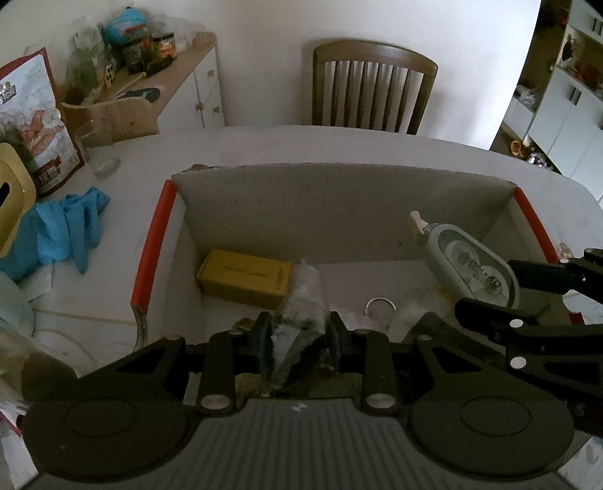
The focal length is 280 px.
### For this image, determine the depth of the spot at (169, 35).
Maybe 54.6 centimetres.

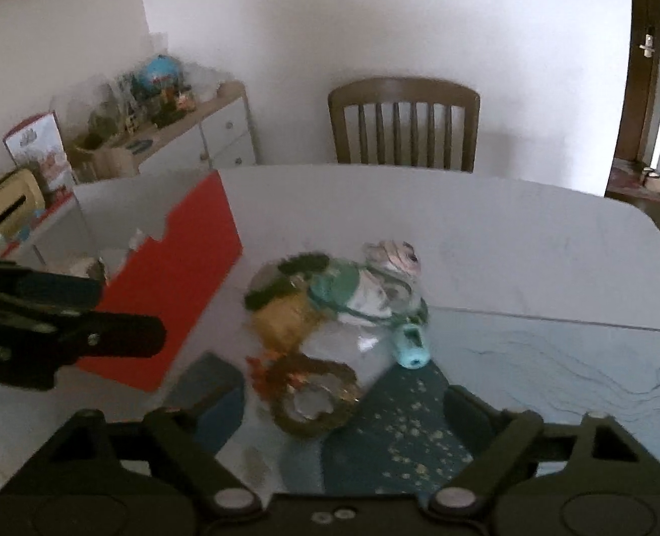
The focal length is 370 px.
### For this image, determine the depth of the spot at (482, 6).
Maybe 83.5 centimetres.

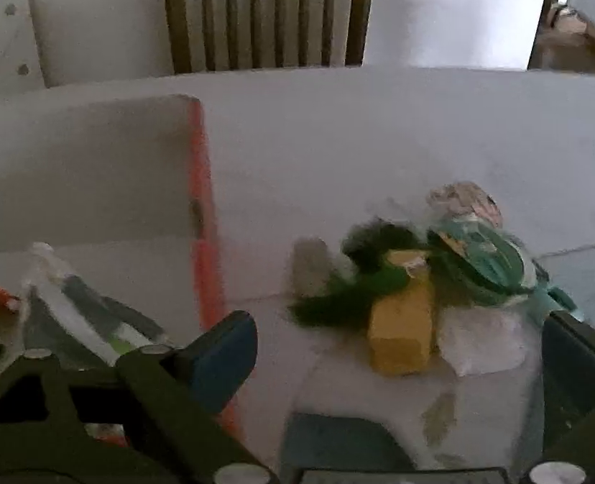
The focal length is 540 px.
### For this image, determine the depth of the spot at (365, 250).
Maybe 32.7 centimetres.

